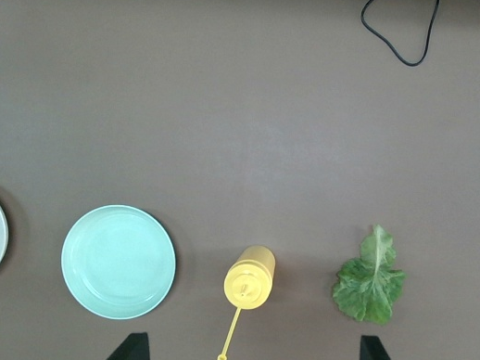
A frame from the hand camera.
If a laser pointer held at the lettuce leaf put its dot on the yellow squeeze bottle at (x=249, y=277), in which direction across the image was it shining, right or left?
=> left
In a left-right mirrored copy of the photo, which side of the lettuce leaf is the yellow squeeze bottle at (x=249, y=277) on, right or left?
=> right
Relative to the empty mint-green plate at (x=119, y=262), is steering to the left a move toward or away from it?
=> toward
